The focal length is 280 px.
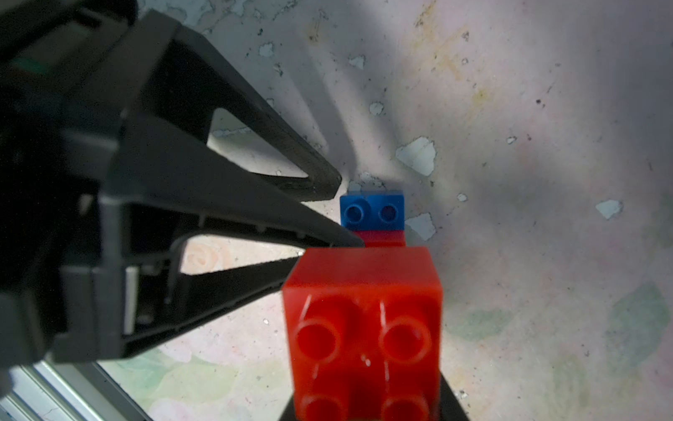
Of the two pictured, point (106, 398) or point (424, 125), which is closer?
point (424, 125)

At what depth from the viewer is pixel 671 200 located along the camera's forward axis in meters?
0.126

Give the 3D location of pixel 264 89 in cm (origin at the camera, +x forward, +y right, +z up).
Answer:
(15.6, -3.8, 6.1)

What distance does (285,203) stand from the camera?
0.089 metres

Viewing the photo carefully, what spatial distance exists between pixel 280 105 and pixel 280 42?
29 millimetres

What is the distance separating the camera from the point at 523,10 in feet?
0.412

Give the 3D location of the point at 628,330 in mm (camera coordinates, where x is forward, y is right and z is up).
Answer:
(140, 161, -61)

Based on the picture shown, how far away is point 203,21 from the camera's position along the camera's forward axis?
0.513 ft

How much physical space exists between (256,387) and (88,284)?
151mm

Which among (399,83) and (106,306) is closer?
(106,306)

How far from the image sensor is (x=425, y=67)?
13.8 centimetres

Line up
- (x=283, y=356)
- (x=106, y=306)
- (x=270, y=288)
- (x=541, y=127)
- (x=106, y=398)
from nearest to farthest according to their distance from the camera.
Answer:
(x=106, y=306) → (x=270, y=288) → (x=541, y=127) → (x=283, y=356) → (x=106, y=398)

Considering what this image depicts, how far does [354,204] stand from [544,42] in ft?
0.382

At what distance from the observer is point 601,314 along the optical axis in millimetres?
141

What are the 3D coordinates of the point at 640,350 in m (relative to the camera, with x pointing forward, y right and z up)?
(0.140, 0.168, -0.072)

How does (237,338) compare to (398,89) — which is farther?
(237,338)

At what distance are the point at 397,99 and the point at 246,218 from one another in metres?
0.101

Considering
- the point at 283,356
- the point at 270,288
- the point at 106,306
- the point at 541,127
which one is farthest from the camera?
the point at 283,356

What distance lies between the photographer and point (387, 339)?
0.193 feet

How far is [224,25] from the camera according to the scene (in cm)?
15.5

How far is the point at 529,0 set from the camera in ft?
0.408

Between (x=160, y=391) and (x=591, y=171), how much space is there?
0.291m

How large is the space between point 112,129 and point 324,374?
2.76 inches
